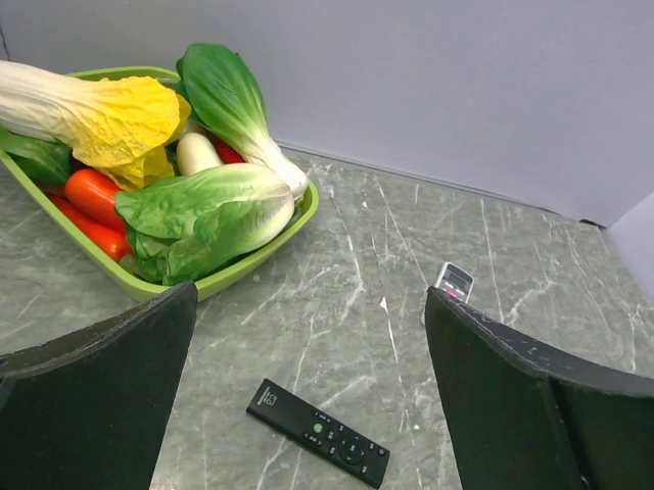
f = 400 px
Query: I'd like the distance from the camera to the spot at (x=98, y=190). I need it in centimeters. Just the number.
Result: 40.7
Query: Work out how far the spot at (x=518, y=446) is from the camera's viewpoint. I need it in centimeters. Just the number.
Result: 7.6
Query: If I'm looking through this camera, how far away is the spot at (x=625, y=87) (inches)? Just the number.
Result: 26.5
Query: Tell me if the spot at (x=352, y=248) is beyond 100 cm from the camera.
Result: Nope
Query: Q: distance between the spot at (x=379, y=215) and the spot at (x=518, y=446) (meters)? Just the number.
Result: 0.601
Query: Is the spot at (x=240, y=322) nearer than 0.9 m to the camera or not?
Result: Yep
